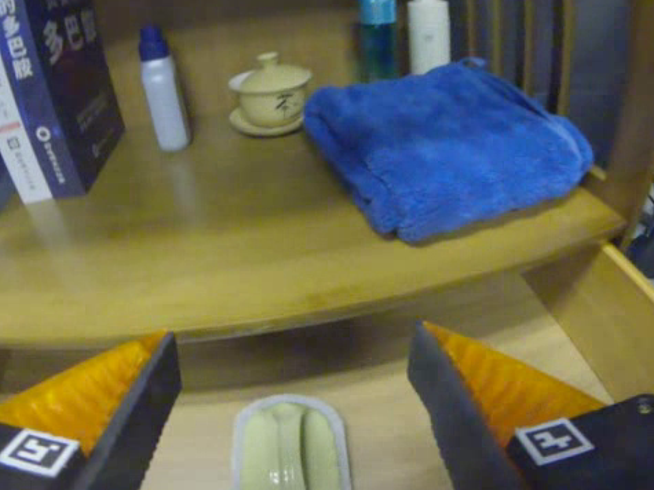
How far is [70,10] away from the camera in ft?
1.028

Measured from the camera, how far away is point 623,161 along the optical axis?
0.251m

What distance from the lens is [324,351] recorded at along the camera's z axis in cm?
34.6

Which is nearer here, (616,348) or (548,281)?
(616,348)

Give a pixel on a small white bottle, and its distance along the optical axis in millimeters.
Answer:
[163, 92], 363 millimeters

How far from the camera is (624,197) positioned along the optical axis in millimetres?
260

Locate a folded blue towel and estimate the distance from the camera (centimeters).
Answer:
[445,147], 26.1 centimeters

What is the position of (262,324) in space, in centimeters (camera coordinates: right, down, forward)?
(-3.3, 4.9, 23.3)

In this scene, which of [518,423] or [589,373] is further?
[589,373]

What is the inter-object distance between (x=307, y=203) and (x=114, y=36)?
0.316 meters

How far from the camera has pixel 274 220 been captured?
11.86 inches

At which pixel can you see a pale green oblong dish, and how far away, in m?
[292,464], 0.250 m

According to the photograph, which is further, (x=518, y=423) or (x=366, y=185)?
(x=366, y=185)

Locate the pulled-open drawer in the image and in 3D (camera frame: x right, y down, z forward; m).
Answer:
(395, 425), at (0.048, 0.145, 0.287)

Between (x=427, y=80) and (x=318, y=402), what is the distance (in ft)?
0.995

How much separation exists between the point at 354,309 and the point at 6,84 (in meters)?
0.321

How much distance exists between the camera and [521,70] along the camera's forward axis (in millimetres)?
327

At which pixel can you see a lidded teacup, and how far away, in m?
(271, 92), 0.368 m

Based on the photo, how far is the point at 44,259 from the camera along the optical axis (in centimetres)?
27.6

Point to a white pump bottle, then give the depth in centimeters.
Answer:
(424, 15), 37.7 centimeters

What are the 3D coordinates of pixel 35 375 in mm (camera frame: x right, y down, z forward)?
(-247, 145, 322)

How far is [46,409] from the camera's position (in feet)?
0.298

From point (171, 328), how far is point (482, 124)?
9.64 inches
